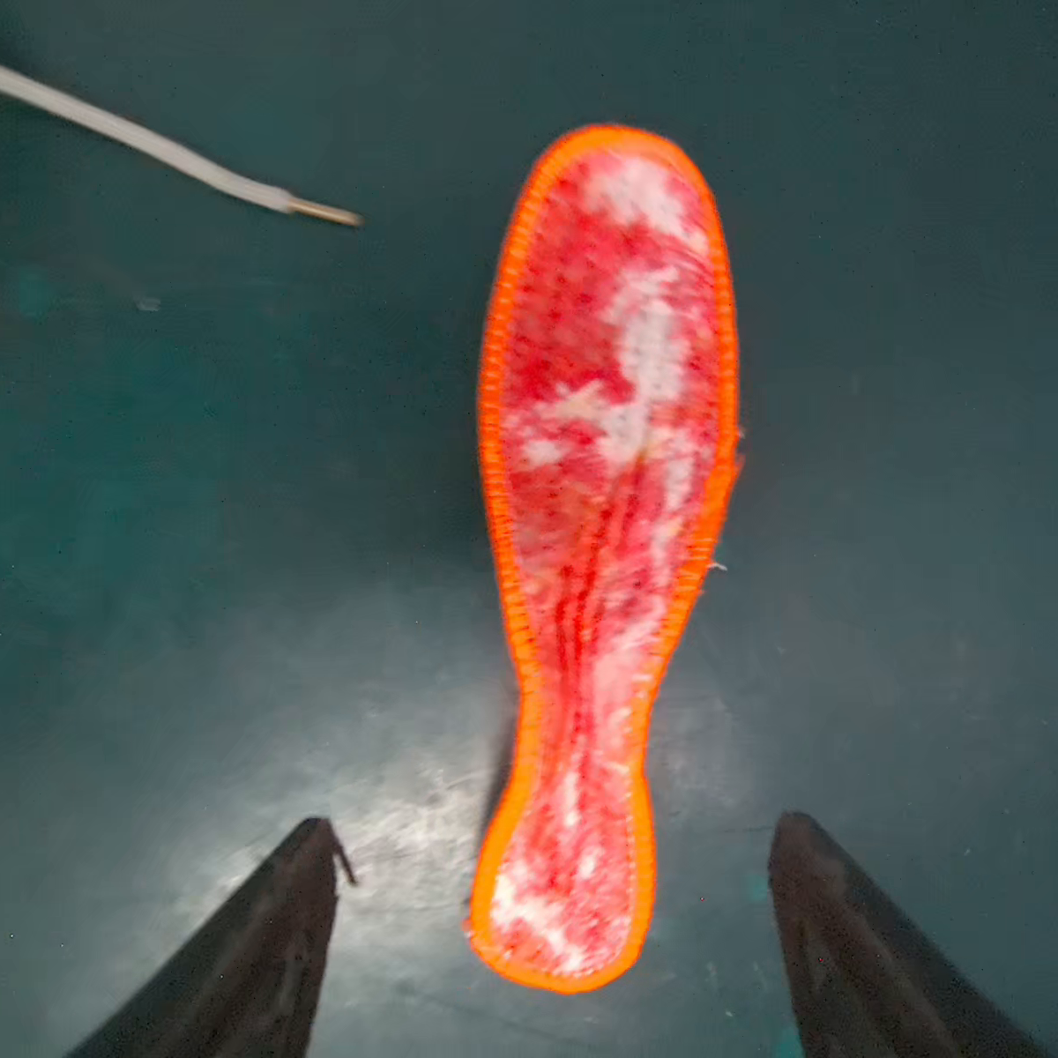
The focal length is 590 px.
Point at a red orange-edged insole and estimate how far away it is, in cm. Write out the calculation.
Location: (612, 339)
Edge pixels: (494, 557), (710, 562)
Size in the image = √((710 − 494)² + (562 − 557)²) = 216 px
Actual size ≈ 6.3 cm
Depth = focal length × actual size ÷ size in the image = 590 × 6.3 ÷ 216 = 17.2 cm
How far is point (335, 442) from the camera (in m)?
0.182
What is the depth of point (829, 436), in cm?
19.4
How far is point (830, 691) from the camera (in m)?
0.198
